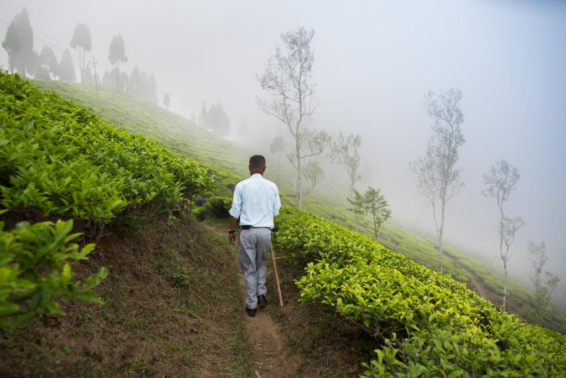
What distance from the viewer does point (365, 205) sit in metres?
22.0

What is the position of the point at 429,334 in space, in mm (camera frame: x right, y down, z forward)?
(1658, 1636, 2906)

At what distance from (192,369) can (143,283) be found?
1387 mm

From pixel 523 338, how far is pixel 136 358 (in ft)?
16.0

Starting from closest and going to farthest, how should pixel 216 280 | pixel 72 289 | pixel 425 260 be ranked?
pixel 72 289
pixel 216 280
pixel 425 260

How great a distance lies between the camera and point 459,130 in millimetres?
31438

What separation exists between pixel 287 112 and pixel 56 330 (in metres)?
28.8

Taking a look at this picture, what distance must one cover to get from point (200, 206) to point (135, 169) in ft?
35.0

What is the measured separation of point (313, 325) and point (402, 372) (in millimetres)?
2105

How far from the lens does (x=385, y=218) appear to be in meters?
20.6

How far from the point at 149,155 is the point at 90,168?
5.35 feet

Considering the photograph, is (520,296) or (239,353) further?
(520,296)

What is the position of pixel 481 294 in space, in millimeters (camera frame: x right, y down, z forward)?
(23450, 12394, 30359)

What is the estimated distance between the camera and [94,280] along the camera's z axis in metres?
1.68

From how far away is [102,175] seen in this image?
3088mm

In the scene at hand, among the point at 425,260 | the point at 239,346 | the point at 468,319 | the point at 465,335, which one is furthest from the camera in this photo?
the point at 425,260

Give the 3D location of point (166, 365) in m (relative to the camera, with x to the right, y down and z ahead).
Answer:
(-1.30, 1.98, 2.88)

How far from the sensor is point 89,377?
2.27 m

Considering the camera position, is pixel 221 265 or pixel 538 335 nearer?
pixel 538 335

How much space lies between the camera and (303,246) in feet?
18.9

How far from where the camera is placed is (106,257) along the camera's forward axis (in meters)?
3.43

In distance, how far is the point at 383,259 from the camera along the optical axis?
18.4ft

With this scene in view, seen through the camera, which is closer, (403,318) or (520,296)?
(403,318)
